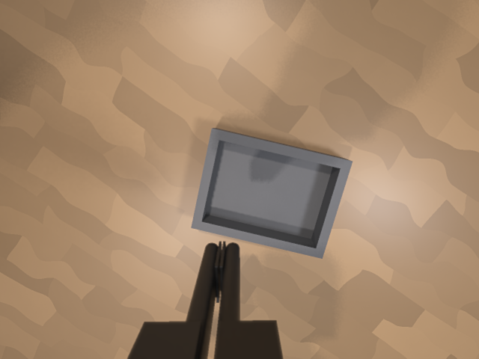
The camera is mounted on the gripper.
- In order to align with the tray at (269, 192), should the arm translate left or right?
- right
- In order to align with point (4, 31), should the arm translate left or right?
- left
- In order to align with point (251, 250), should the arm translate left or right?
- right
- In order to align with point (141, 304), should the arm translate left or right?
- left
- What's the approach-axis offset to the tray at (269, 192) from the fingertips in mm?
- roughly 79mm
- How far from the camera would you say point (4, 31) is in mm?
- roughly 206mm
